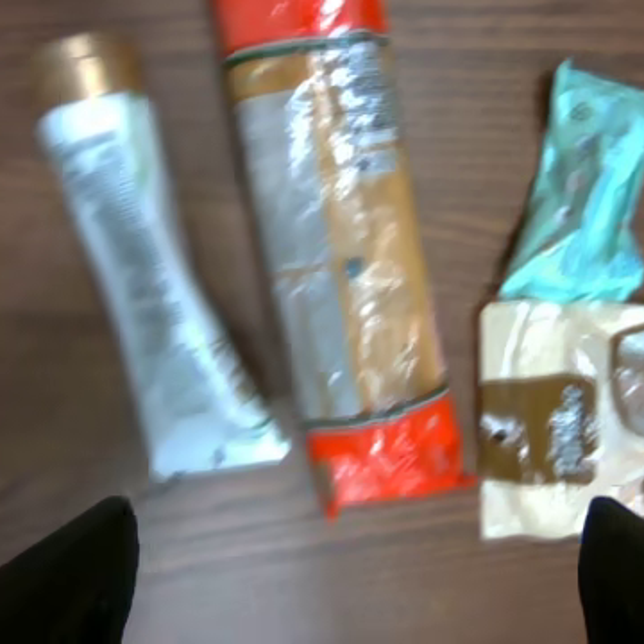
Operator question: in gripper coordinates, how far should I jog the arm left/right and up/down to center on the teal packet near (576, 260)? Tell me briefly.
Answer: You'd move 0.122 m to the right and 0.035 m down.
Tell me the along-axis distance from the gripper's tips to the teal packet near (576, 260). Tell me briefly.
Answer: About 0.225 m, forward only.
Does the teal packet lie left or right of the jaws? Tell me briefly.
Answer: Easy: right.
